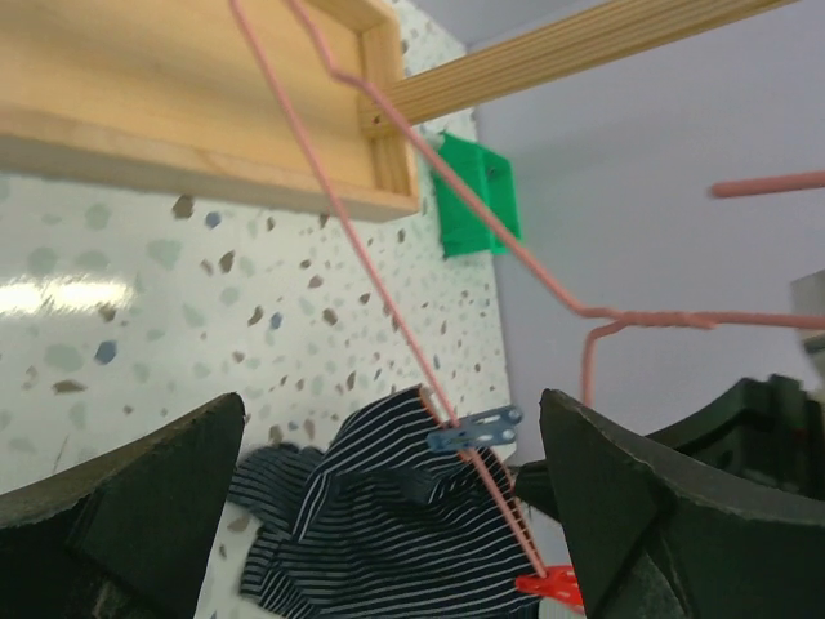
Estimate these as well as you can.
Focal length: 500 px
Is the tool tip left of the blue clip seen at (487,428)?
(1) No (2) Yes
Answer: 2
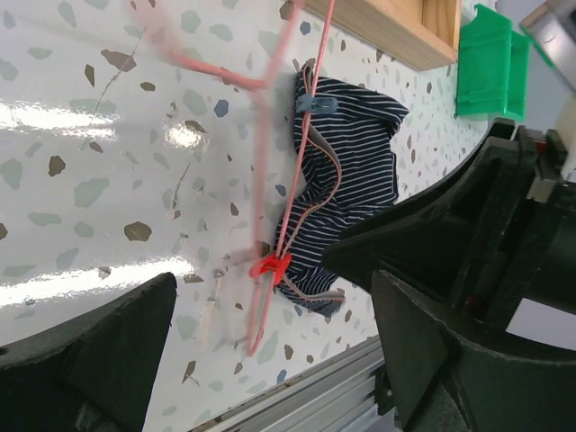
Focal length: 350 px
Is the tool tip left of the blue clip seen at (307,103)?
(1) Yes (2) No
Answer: 1
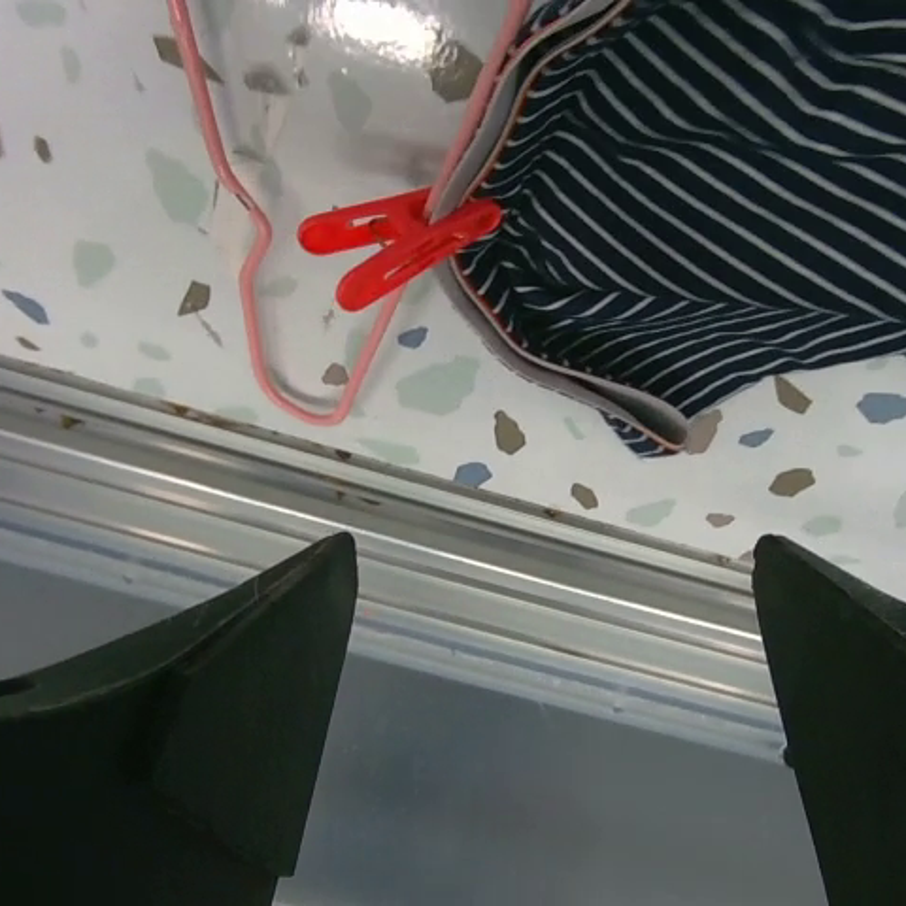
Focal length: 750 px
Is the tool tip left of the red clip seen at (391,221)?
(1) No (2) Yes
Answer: 1
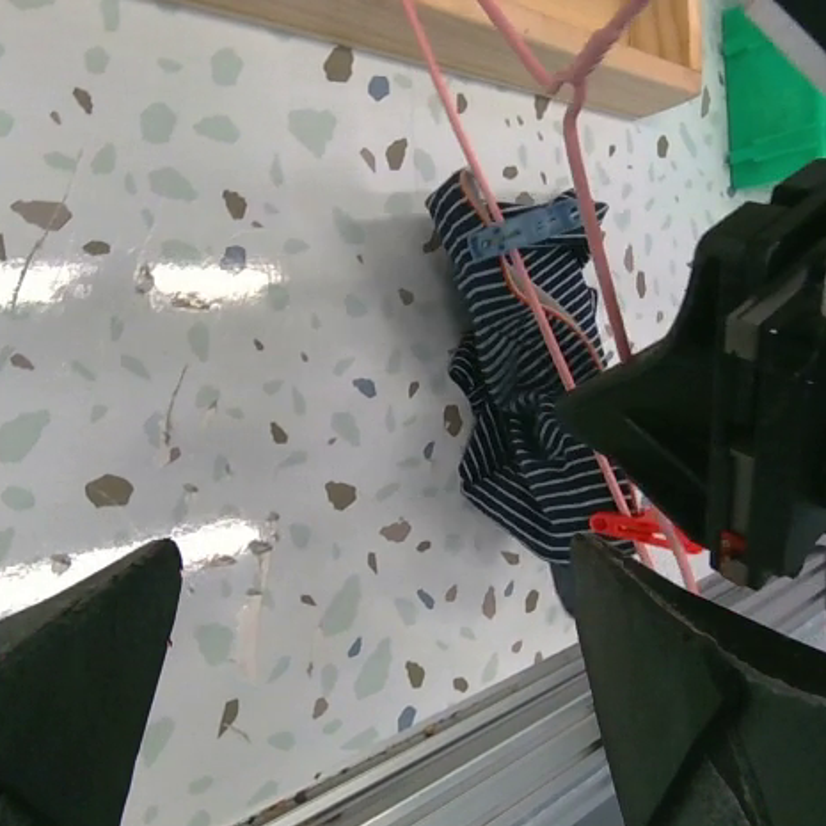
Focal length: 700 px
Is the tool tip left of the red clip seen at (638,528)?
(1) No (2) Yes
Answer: 2
